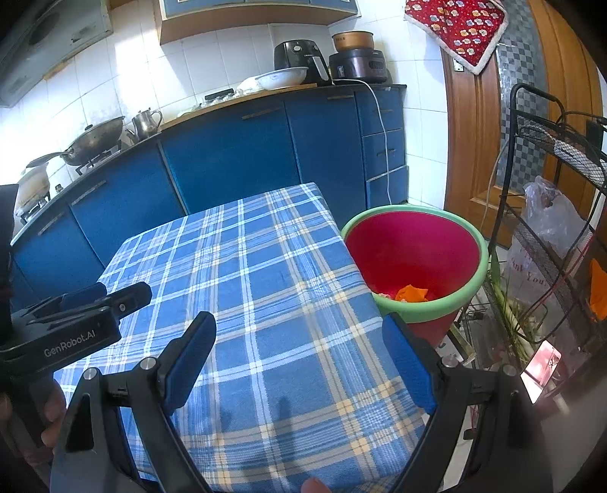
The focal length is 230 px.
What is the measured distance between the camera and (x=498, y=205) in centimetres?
83.9

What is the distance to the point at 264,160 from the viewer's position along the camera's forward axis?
2.658ft

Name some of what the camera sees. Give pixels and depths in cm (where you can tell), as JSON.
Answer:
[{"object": "black wire rack", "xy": [550, 212]}, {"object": "blue plaid cloth", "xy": [266, 288], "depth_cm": 29.1}]

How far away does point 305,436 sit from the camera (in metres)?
0.14

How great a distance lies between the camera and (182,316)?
0.912 feet

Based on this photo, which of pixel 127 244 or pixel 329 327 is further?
pixel 127 244

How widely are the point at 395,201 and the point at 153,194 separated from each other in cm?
130.2

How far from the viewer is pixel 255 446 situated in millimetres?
140

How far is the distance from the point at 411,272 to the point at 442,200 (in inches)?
39.10

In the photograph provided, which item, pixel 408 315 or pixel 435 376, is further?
pixel 408 315

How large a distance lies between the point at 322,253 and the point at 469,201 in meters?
1.12

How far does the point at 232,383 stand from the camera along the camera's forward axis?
193mm

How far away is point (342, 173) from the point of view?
1.05 meters

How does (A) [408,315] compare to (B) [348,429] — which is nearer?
(B) [348,429]

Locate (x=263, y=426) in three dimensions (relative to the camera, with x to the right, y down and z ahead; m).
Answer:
(-0.032, 0.149, 0.155)

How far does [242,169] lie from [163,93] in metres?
0.71

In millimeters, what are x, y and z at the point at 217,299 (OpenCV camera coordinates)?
(-111, 65, 292)

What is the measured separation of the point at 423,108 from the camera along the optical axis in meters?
0.97
